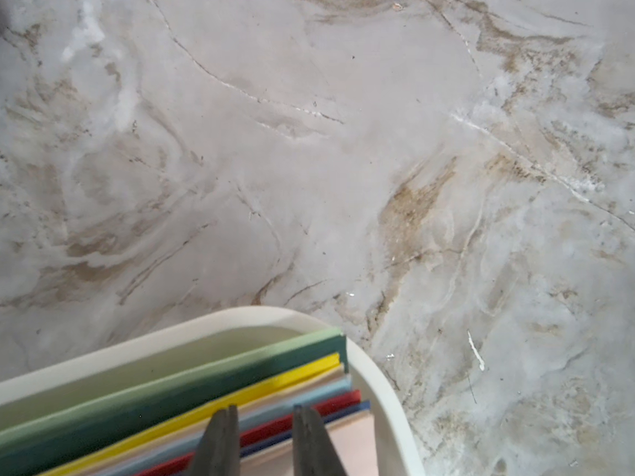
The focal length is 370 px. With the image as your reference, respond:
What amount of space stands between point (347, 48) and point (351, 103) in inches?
1.21

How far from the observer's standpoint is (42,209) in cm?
16.0

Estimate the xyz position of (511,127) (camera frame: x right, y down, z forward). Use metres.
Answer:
(0.105, -0.058, 0.220)

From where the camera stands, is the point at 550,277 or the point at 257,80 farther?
the point at 550,277

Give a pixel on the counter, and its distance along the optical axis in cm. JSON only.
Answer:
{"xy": [317, 102], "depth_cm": 19.7}

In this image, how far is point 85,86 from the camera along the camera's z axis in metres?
0.17

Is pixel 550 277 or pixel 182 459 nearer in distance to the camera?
pixel 182 459

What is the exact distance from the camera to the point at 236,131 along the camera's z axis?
185mm

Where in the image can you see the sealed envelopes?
(89, 412)

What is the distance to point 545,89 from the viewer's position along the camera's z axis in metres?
0.23

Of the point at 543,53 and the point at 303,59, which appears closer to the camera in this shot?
the point at 303,59

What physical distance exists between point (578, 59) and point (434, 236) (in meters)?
0.14

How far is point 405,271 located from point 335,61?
0.366ft

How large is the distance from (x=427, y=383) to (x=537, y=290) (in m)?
0.07

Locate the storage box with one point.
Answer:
(390,406)

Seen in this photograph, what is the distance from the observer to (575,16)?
23.9 centimetres

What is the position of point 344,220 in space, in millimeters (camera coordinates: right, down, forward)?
(12, -9, 193)

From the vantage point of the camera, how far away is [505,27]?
0.747 ft

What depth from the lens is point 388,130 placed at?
0.669 ft

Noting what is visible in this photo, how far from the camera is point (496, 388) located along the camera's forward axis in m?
0.20
